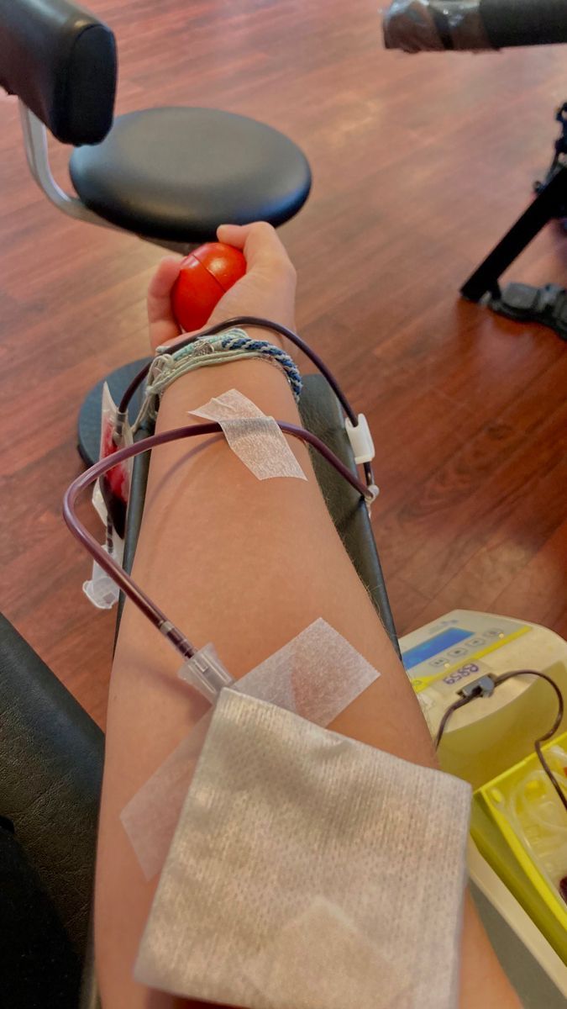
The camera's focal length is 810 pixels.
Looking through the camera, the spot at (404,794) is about 0.252 meters away.
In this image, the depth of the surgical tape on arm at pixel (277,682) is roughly 0.282 meters.
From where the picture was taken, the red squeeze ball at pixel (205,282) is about 0.449 meters away.
